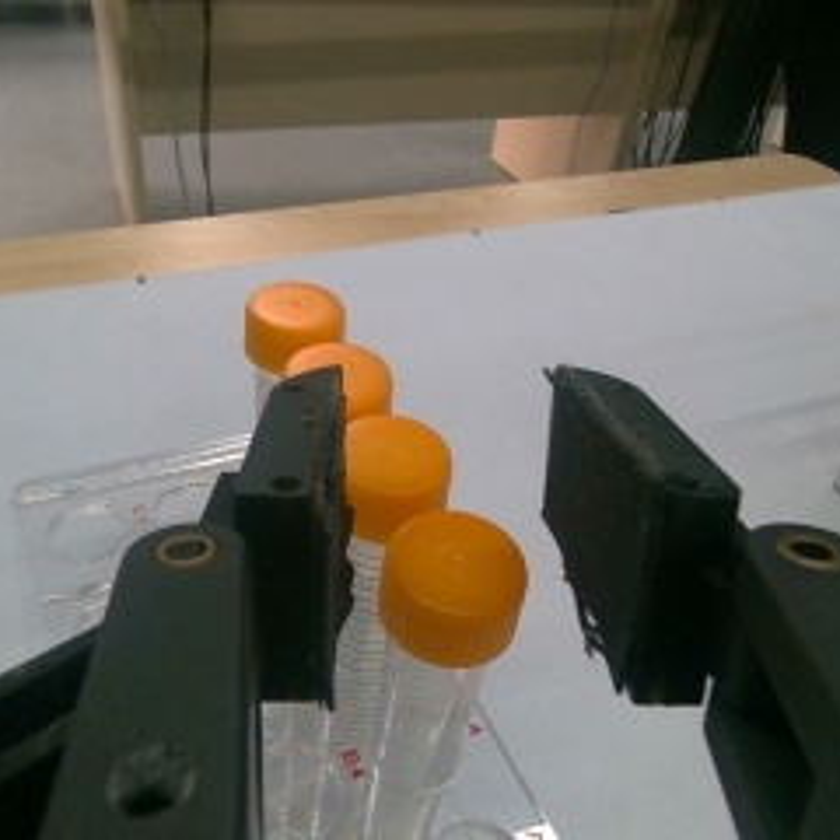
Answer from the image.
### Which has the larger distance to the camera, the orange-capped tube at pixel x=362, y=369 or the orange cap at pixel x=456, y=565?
the orange-capped tube

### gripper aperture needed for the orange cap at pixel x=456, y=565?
1.9 centimeters

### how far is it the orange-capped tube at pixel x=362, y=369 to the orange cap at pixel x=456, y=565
4.4 centimeters

